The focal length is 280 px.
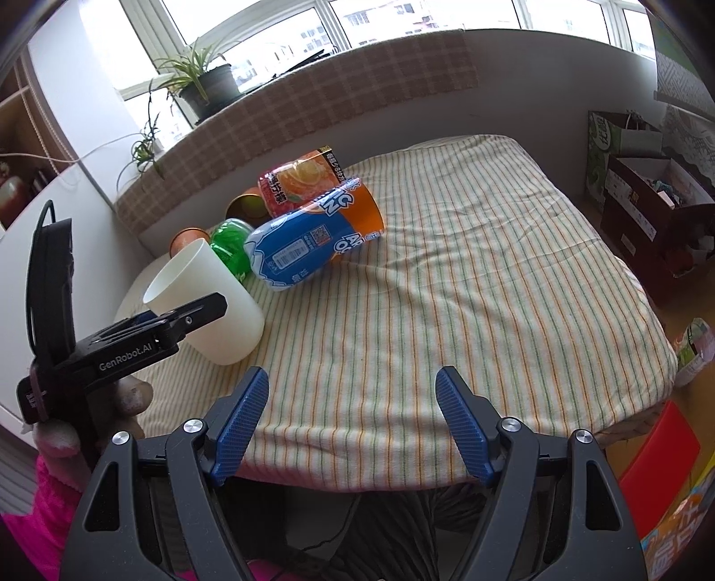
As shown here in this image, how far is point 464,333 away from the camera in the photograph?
172mm

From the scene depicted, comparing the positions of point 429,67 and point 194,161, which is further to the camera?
point 194,161

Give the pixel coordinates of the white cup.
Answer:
(232, 328)

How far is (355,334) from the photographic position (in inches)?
8.24

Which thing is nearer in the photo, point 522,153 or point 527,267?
point 527,267

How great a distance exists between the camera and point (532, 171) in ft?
0.826

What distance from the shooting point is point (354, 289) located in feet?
0.785

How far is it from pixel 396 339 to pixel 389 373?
26mm

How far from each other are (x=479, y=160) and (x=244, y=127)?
431mm

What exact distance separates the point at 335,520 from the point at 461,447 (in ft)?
1.643

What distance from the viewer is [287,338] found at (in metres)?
0.233

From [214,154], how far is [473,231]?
52.9cm

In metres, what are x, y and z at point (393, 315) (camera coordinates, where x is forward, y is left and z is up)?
(0.208, -0.032, -0.014)

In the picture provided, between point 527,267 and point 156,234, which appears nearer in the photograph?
point 527,267

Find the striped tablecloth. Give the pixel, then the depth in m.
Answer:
[469, 291], 0.191 m

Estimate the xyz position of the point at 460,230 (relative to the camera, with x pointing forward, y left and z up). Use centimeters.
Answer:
(23.2, -9.8, 6.0)

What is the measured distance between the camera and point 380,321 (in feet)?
0.687

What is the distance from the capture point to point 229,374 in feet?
0.756

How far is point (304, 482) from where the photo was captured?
0.510 ft
